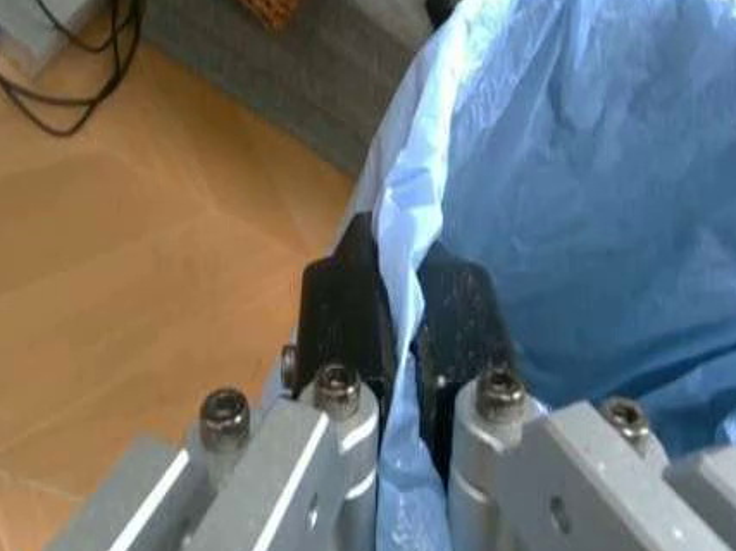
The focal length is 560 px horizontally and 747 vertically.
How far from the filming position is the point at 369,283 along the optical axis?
4.14 inches

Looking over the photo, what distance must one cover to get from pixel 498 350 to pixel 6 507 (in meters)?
0.710

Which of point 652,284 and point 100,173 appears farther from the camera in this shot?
point 100,173

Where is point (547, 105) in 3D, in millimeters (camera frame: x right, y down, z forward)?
(51, -37, 161)

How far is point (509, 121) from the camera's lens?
15.8cm

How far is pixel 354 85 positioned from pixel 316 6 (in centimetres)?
15.1

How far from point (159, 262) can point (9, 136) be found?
25.2cm

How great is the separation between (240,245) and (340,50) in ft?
1.231

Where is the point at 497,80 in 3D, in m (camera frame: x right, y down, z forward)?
(0.033, -0.037, 0.142)

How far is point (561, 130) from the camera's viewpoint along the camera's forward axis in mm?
168

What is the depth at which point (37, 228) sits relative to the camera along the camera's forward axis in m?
0.753

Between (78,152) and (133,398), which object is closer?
(133,398)

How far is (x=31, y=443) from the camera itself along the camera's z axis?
657 millimetres

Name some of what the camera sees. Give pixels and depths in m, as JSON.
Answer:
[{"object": "light-blue bag", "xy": [655, 160], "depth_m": 0.182}]

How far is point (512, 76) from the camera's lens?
0.147 meters

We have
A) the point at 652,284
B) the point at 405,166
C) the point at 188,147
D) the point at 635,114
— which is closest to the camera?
the point at 405,166

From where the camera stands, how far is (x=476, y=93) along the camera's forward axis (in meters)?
0.141

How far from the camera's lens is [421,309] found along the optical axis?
96mm
